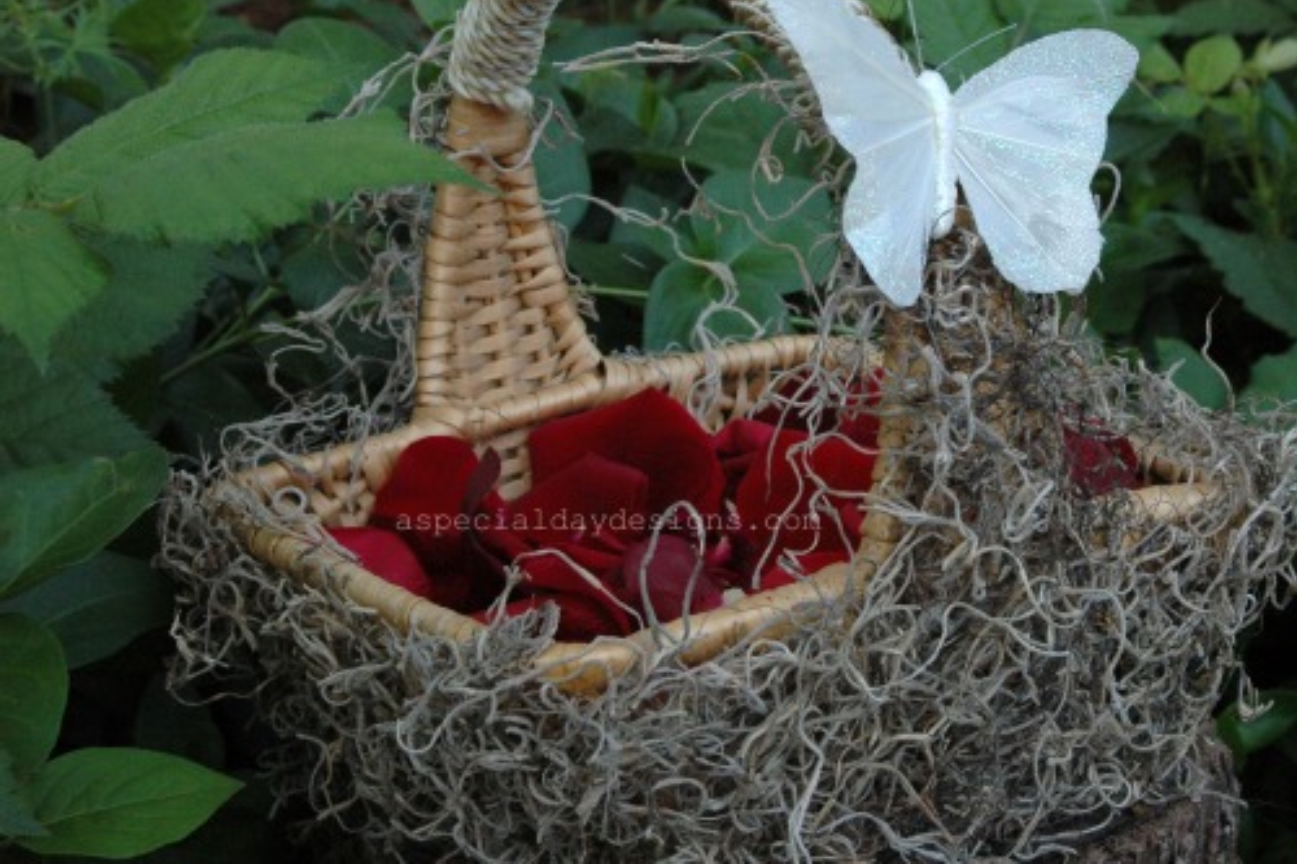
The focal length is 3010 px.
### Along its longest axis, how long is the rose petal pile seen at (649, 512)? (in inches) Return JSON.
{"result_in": 7.5}

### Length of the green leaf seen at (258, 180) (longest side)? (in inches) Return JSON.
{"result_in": 3.0}

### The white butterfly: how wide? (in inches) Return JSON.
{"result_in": 3.1}

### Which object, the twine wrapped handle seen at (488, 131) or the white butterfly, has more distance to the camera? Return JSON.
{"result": "twine wrapped handle"}

